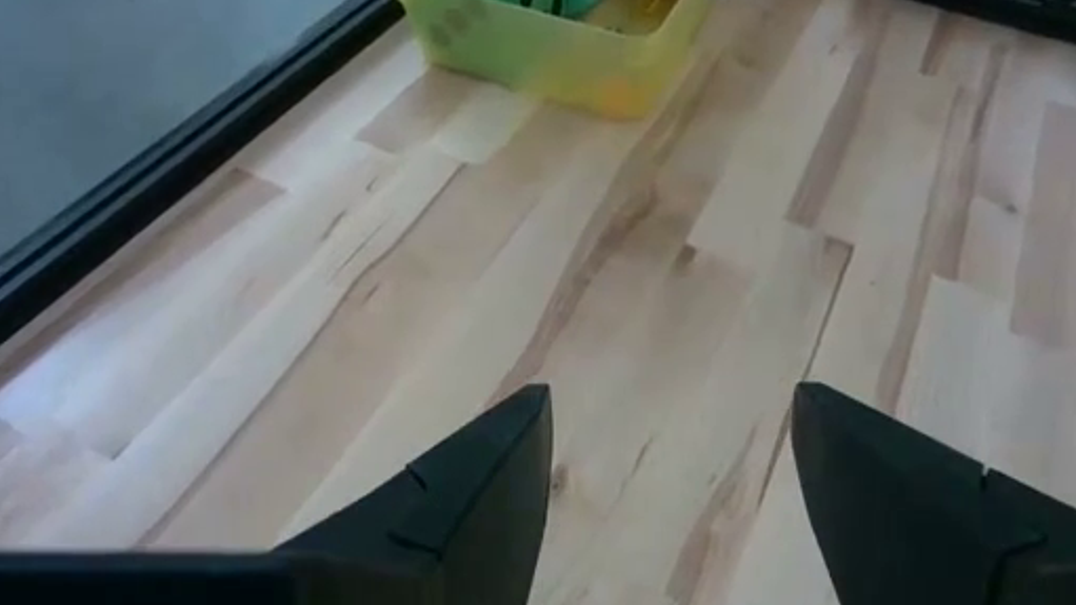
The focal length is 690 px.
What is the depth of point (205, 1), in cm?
207.4
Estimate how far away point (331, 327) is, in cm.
34.3
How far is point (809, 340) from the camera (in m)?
0.35
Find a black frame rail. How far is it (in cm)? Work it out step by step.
Position in the image: (192, 135)
Edge pixels: (136, 157), (174, 202)
Span in the image = √((174 − 136)² + (202 − 157)²) = 59 px
Actual span ≈ 3.4 cm
Distance = focal length × actual span ÷ span in the image = 690 × 3.4 ÷ 59 = 39.8 cm
